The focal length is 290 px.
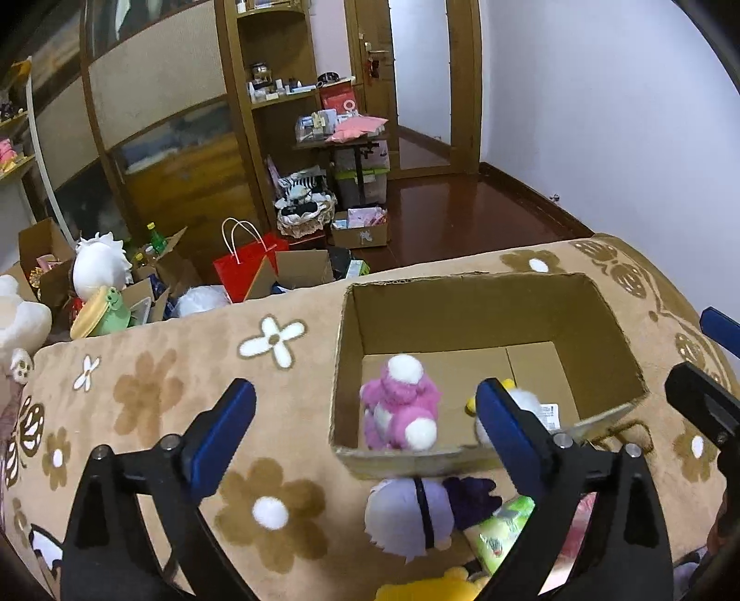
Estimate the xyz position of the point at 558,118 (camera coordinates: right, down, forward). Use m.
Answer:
(1.073, -1.025, 1.065)

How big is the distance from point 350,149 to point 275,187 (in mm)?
431

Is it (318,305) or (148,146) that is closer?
(318,305)

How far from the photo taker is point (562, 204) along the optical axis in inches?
51.60

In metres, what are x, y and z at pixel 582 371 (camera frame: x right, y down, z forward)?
(0.229, 0.073, 0.232)

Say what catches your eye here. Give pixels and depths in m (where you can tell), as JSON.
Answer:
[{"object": "pale purple plush", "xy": [407, 513], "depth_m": 0.162}, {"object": "pink plush toy", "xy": [399, 407], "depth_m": 0.171}, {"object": "red paper bag", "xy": [243, 271], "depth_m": 0.778}, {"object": "open cardboard box", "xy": [467, 318], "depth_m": 0.273}, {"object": "tan plush blanket", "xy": [153, 393], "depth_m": 0.296}, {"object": "white round plush", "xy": [101, 263]}]

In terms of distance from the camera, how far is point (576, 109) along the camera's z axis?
0.922 m

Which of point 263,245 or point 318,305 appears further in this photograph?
point 263,245

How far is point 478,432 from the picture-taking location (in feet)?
0.781

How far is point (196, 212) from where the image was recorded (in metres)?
1.168

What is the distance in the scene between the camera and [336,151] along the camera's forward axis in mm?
1318

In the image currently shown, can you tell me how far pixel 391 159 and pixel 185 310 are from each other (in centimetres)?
159.8

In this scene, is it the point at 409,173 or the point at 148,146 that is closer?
the point at 148,146

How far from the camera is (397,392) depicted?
166 mm

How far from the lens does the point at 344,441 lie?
180 mm

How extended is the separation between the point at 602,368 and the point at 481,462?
0.501 ft

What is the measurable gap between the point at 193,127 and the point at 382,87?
113.9cm

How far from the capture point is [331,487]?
0.223m
